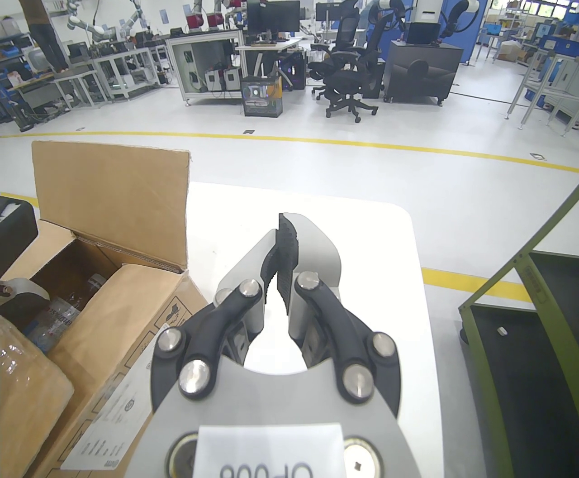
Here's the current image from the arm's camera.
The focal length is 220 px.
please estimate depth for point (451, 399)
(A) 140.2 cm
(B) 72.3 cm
(B)

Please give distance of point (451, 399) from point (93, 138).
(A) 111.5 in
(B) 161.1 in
(B)

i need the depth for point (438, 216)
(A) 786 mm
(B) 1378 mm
(B)

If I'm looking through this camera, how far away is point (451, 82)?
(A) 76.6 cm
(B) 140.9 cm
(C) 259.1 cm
(C)

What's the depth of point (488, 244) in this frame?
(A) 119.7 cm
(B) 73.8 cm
(A)

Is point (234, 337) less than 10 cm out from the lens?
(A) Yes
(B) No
(A)

